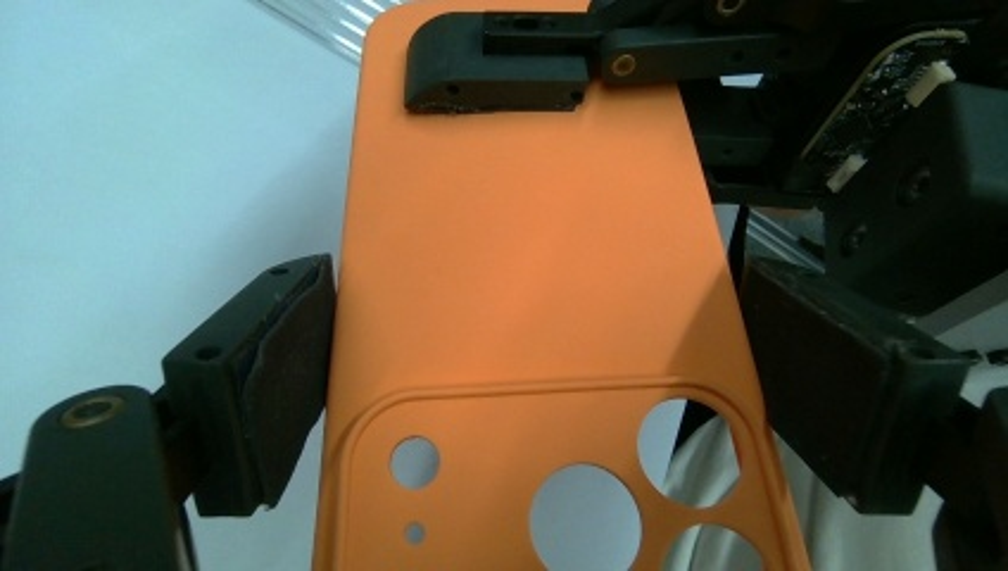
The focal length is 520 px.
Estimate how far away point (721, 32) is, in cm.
10.6
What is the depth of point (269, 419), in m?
0.073
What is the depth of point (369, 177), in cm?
10.3
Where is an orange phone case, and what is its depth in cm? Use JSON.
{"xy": [536, 315], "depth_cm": 9.0}
